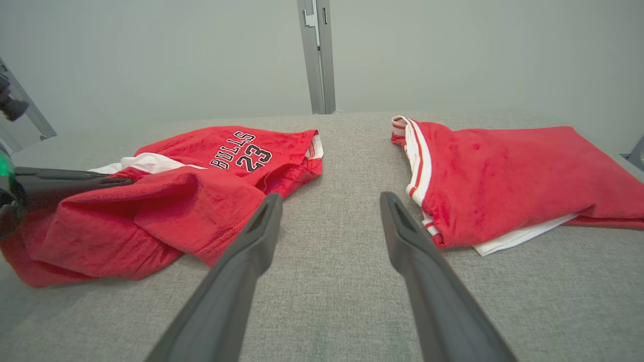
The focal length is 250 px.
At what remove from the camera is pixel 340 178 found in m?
0.247

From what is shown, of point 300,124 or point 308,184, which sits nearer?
point 308,184

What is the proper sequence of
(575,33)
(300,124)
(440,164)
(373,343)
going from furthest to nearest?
(575,33)
(300,124)
(440,164)
(373,343)

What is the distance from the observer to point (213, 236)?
177 millimetres

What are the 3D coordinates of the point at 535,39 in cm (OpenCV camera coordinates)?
(46.4, -30.3, 51.4)

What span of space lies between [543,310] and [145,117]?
0.894 metres

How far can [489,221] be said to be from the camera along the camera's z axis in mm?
177

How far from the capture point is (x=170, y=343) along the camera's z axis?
5.3 cm

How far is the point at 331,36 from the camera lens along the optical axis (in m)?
0.566

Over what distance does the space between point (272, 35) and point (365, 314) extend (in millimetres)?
592

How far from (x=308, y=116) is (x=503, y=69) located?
1.643ft

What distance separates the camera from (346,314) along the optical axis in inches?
6.02

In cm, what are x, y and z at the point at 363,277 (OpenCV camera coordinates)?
(2.9, 6.8, 16.9)

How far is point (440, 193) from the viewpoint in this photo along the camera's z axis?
0.636 feet

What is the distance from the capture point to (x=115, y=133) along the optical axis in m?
0.406

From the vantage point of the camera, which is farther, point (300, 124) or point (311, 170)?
point (300, 124)

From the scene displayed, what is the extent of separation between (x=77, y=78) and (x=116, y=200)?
29.95 inches
